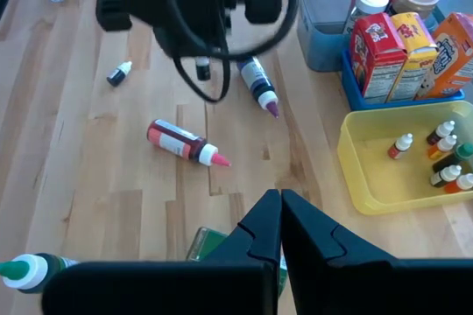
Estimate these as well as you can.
A tight bounding box around the purple-tipped bottle at 258,84 must grow to also include the small bottle at 169,136. Which side edge has to be pushed outward, the left or right one?

left

If a loop walks image rows from top to bottom, which of the purple-tipped bottle at 258,84 or the small bottle at 169,136 does it hit last?

the small bottle

Dragging the mouse pointer from the purple-tipped bottle at 258,84 to the tiny dark bottle at 116,77 in this image, which way would it move, left or right?

left

